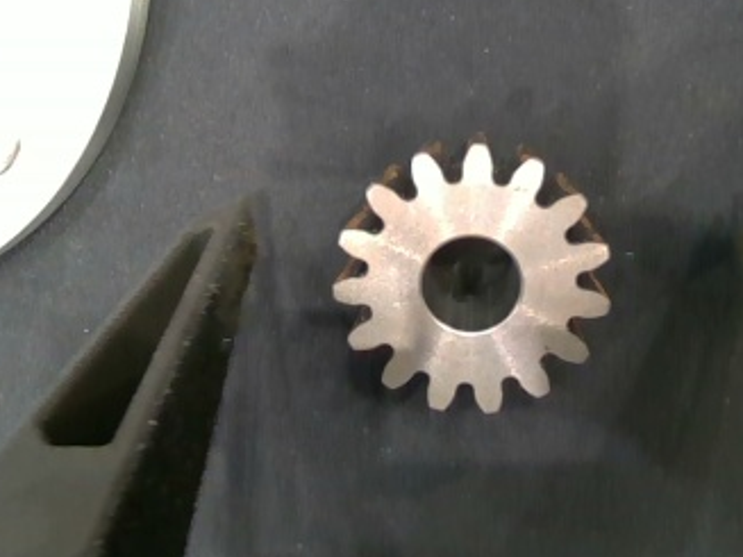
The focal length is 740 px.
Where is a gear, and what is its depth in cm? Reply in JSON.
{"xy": [469, 289], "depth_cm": 13.8}
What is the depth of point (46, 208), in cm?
13.4
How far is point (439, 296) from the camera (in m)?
0.14
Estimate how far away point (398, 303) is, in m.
0.12
